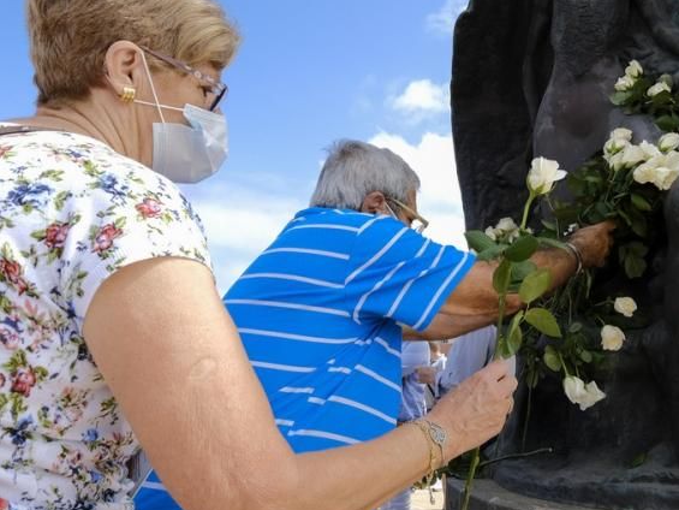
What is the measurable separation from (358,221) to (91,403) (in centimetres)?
82

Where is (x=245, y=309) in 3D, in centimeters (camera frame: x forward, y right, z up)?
(171, -21, -12)

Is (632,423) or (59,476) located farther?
(632,423)

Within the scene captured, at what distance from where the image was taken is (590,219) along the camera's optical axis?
7.44ft

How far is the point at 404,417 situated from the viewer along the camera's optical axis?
490 cm

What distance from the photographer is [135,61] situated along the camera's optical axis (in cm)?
131

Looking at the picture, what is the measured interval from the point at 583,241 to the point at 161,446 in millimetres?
1580

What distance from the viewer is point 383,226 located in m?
1.70

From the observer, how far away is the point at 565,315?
237 centimetres

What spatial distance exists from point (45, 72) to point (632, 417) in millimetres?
1870

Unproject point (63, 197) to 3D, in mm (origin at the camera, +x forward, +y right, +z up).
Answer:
(999, -355, 75)

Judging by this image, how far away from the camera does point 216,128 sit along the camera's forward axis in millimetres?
1571

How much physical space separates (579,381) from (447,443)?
0.92m

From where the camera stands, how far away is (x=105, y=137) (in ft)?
4.29

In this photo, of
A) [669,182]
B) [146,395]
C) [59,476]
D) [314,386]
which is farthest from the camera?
[669,182]

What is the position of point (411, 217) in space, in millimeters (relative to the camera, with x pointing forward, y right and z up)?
(2301, 230, 120)

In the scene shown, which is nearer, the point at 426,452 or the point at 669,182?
the point at 426,452

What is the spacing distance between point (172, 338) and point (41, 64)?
662 millimetres

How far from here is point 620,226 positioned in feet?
7.37

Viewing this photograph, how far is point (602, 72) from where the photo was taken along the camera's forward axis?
8.58 feet

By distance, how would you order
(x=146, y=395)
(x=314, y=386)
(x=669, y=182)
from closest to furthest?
(x=146, y=395)
(x=314, y=386)
(x=669, y=182)

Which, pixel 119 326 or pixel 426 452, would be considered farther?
pixel 426 452

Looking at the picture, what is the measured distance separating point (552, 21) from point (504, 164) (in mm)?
695
